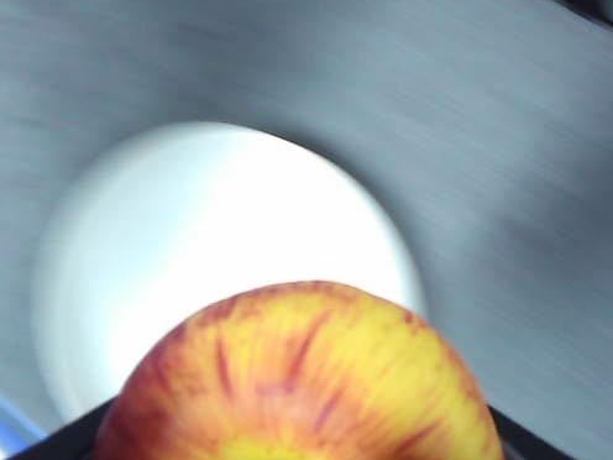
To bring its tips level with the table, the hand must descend 18.6 cm.
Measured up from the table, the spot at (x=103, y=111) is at 0.0 cm.
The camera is 30.8 cm above the table.
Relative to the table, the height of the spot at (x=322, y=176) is 1.9 cm.
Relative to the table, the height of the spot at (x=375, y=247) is 1.8 cm.
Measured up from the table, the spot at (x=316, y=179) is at 1.7 cm.
